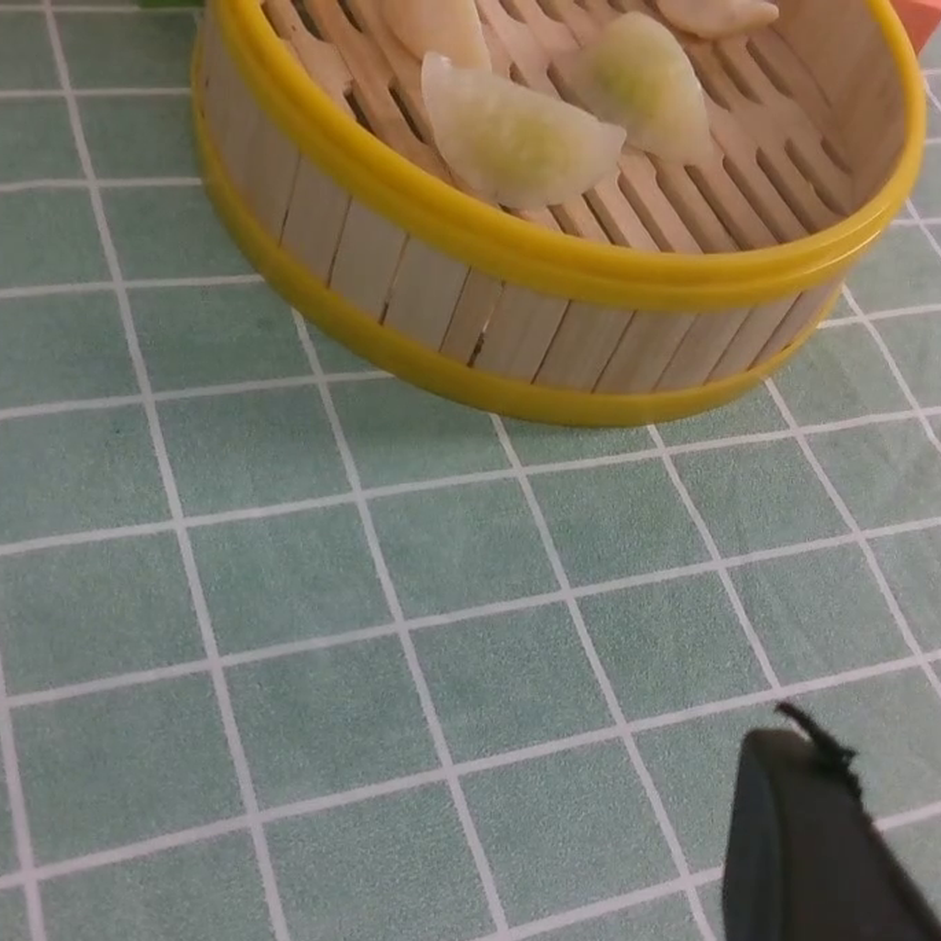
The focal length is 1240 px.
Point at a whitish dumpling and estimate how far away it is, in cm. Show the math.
Position in the image: (526, 149)
Edge pixels: (426, 110), (601, 179)
Size in pixels = sqrt((601 - 426)**2 + (179 - 110)**2) = 188 px
Real size ~ 5.6 cm
Depth = focal length * real size / size in pixels = 1240 * 5.6 / 188 = 36.9 cm
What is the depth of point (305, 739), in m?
0.289
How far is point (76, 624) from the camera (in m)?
0.289
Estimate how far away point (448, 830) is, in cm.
28.7
